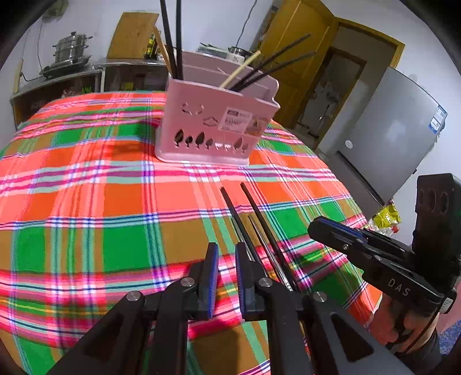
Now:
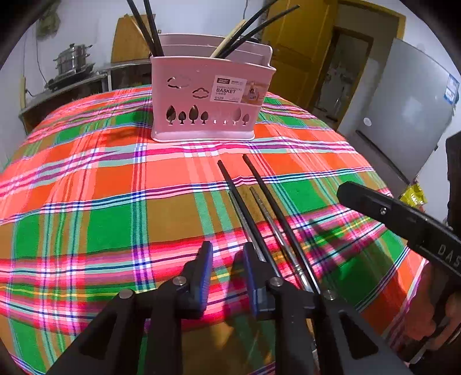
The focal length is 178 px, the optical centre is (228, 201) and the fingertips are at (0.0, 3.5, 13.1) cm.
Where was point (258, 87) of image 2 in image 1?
[261, 121]
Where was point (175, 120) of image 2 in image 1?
[181, 143]
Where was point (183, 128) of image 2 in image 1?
[188, 151]
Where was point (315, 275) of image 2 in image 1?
[300, 288]
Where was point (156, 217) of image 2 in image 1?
[171, 239]
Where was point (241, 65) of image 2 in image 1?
[251, 101]
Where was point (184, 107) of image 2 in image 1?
[193, 132]
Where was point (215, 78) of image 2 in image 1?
[226, 110]
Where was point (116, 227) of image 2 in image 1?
[132, 247]
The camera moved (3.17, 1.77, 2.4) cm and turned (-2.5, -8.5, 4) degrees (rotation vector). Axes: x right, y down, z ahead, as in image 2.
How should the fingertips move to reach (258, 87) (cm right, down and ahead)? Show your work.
Match in image 1: (261, 121)
Lens distortion: too large to triangulate
Depth ≈ 18.1 cm
Right of the camera ≈ 3.7 cm
Down from the camera ≈ -13.9 cm
Offset = (right, down, depth) - fingertips = (3.7, -13.9, 18.1) - (0.0, 3.5, 13.1) = (3.7, -17.4, 5.0) cm
Would the fingertips close on that exact spot? no
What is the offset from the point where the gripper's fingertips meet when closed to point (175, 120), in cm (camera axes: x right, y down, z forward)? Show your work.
Match in image 1: (181, 143)
Lens distortion: too large to triangulate
Depth ≈ 19.3 cm
Right of the camera ≈ -6.5 cm
Down from the camera ≈ -9.9 cm
Offset = (right, down, depth) - fingertips = (-6.5, -9.9, 19.3) - (0.0, 3.5, 13.1) = (-6.5, -13.4, 6.2) cm
Would the fingertips close on that exact spot? no
